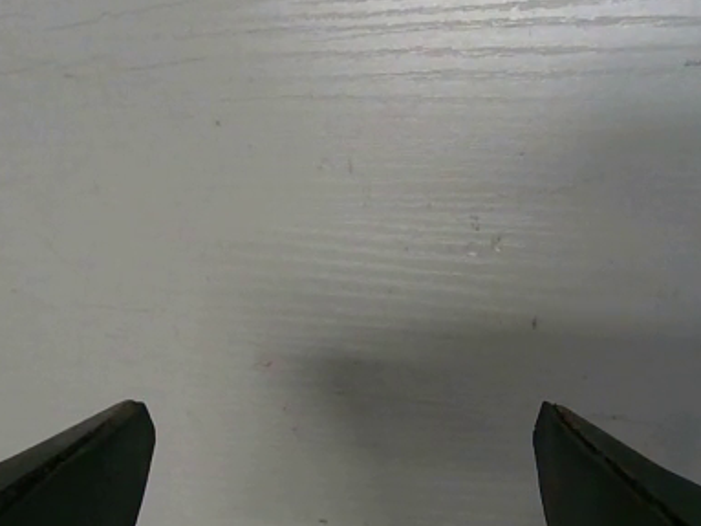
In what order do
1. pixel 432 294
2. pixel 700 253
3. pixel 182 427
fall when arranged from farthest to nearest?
pixel 182 427, pixel 432 294, pixel 700 253

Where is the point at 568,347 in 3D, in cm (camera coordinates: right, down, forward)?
(5.5, 2.1, 17.8)

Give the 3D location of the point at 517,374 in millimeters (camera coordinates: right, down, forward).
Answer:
(43, 29, 184)

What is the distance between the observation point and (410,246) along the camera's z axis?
0.185 m

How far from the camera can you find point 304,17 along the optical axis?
181 mm

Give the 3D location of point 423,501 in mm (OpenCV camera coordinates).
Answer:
(21, 69, 202)

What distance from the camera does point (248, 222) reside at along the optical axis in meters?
0.199

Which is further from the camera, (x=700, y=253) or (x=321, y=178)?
(x=321, y=178)

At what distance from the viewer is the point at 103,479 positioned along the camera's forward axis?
0.393 ft

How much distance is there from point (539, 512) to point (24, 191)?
177 mm

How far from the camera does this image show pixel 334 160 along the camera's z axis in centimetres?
18.7

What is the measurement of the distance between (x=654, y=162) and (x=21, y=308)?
0.626 feet

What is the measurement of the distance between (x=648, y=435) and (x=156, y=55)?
161 mm

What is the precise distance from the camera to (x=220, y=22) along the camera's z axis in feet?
0.617

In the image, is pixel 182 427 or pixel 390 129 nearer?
pixel 390 129

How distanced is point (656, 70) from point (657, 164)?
20 mm

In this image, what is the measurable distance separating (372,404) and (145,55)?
11.1 cm

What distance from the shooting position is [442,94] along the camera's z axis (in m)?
0.174

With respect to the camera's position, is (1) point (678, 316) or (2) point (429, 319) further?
(2) point (429, 319)

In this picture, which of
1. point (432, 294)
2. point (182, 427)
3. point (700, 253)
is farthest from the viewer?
point (182, 427)

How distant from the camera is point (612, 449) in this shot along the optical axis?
0.361 ft

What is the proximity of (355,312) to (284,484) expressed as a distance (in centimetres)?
6.2

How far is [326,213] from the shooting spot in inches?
7.50
